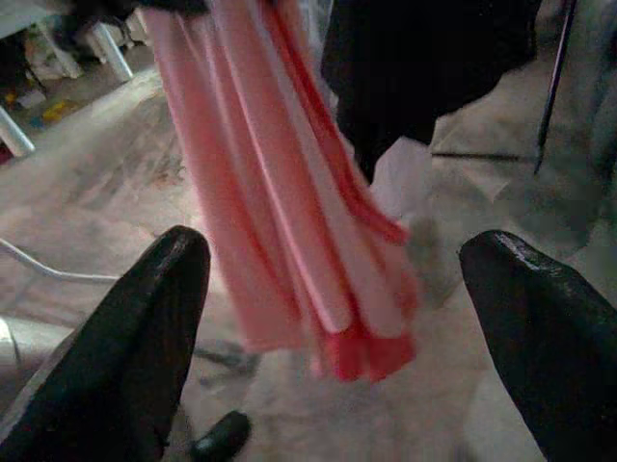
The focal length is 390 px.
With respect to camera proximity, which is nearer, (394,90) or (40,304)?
(394,90)

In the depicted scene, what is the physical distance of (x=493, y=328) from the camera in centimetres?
8.6

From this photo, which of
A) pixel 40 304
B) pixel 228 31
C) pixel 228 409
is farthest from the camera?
pixel 40 304

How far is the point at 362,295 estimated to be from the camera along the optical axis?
0.360 meters

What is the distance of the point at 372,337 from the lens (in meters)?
0.408

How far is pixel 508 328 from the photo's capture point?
8.0cm

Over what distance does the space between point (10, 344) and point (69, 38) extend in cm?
24.8

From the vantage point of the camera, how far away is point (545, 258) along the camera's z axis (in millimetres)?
78

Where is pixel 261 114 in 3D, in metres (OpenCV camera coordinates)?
(-0.030, -0.075, 0.260)

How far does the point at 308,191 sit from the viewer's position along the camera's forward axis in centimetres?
29.6

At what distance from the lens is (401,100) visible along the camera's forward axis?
0.548 m

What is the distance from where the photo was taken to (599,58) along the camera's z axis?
90.8cm

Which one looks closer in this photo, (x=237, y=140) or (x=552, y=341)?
(x=552, y=341)

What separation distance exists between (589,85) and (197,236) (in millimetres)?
1217

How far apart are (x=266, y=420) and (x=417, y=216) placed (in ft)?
2.019

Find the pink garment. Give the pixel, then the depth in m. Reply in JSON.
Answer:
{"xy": [281, 193], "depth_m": 0.292}

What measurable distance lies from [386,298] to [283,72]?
0.736 feet

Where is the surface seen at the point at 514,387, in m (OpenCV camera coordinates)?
(0.043, 0.034, 0.079)
